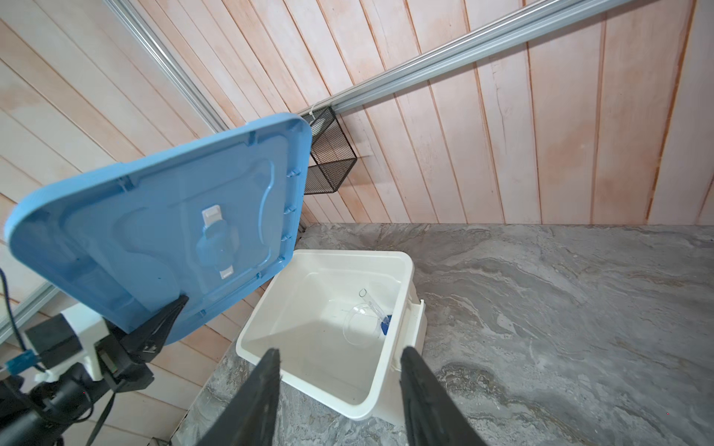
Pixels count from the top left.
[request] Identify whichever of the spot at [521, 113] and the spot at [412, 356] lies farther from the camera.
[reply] The spot at [521, 113].
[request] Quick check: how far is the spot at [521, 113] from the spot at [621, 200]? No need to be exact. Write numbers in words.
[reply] Twenty-two centimetres.
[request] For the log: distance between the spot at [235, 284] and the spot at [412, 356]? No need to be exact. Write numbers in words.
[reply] Thirty-eight centimetres.
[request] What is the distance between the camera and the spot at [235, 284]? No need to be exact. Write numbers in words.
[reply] Forty-one centimetres.
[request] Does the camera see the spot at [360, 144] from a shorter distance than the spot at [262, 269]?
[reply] No.
